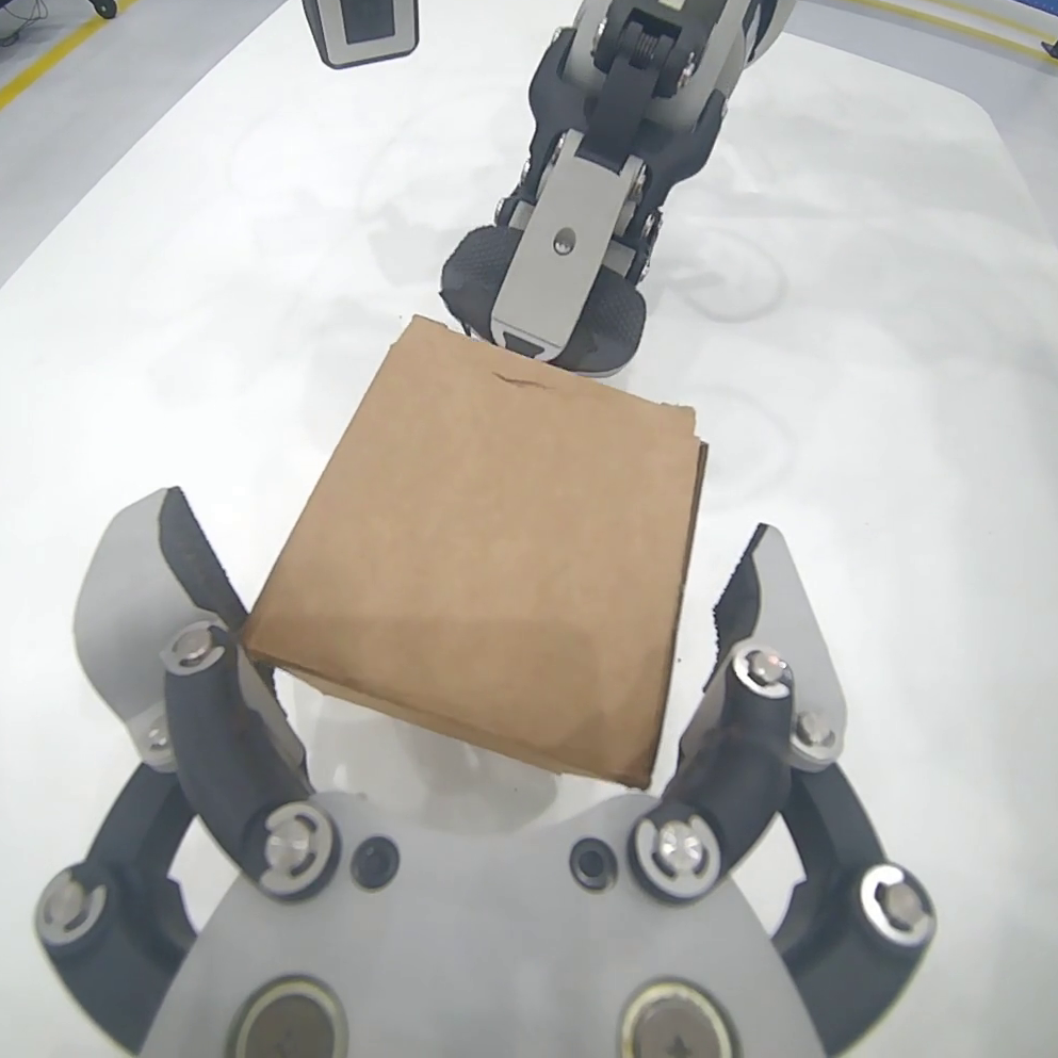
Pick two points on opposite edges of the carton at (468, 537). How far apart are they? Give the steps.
Physical size ≈ 8.2 cm
Opposite edges: (315, 486), (680, 609)
Size in the image = sqrt((680 - 315)^2 + (609 - 486)^2) = 385 px
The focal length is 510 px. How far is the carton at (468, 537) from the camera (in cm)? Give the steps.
Distance from the camera = focal length * physical size / size in the image = 510 * 8.2 / 385 = 10.9 cm
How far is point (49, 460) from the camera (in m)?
0.192
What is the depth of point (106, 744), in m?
0.152
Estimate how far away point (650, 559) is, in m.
0.111
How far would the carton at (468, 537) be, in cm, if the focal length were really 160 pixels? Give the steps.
Distance from the camera = focal length * physical size / size in the image = 160 * 8.2 / 385 = 3.4 cm
